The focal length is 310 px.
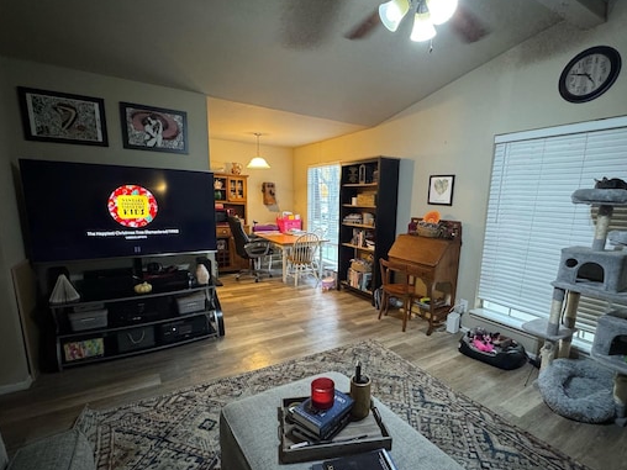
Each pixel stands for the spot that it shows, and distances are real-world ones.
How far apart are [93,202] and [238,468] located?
2.32 metres

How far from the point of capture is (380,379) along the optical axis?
222 cm

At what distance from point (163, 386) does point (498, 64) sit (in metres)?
3.73

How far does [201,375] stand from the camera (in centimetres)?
232

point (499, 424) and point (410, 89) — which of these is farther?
point (410, 89)

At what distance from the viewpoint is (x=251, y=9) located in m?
2.19

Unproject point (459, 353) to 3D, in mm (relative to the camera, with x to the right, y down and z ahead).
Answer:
(1307, 1062, 2623)

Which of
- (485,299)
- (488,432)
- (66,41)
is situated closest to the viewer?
(488,432)

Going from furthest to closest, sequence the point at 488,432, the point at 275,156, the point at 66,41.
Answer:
1. the point at 275,156
2. the point at 66,41
3. the point at 488,432

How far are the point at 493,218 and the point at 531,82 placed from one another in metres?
1.13

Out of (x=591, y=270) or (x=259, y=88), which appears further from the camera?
(x=259, y=88)

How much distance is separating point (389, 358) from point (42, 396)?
8.08 feet

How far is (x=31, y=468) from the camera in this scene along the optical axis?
1014mm

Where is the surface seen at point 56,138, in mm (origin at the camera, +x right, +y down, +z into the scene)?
(-2001, -733, 2657)

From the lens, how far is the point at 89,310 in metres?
2.52

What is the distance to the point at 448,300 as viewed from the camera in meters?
3.25

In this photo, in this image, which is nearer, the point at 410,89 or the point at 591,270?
the point at 591,270

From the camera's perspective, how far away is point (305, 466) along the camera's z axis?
1.03 m

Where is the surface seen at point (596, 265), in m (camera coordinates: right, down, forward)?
(1.93, 0.22, 1.99)

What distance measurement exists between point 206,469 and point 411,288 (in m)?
2.39

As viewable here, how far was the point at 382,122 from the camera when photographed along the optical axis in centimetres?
408

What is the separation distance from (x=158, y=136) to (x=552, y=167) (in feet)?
11.0

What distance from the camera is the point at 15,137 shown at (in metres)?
2.55
